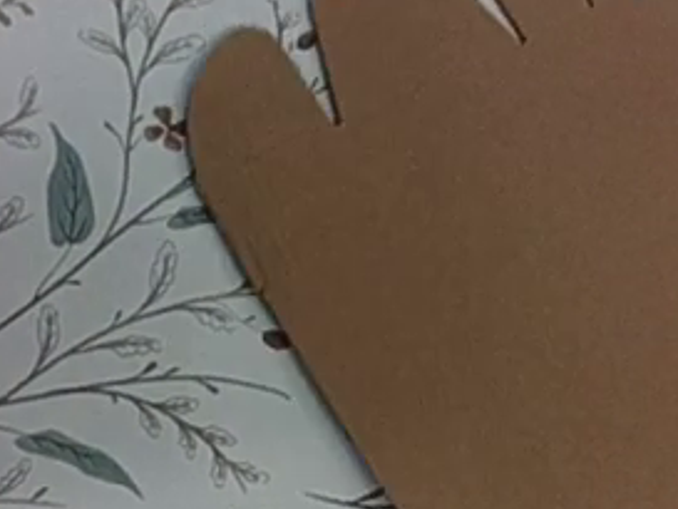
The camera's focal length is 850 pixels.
**Question:** Estimate the distance between the camera and pixel (343,60).
**Answer:** 27.3 cm

**Question:** Would you say pixel (376,324) sits under 60 cm away from the camera?
**Answer:** yes

**Question:** please estimate depth for pixel (95,160)
**Answer:** 23.2 cm

